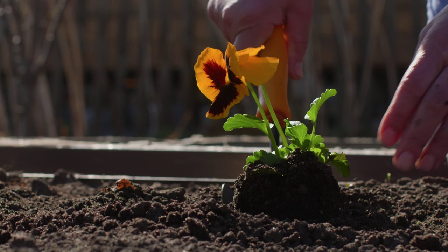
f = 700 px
the seedling plant longest dimension: 0.133 meters
the green flower stem at (265, 120) len: 0.057 meters
the yellow pansy flower measured length: 0.056 meters
the green flower stem at (265, 120) depth (from camera): 0.495 meters
the soil clump on root ball tip-to-tip length: 0.074 meters
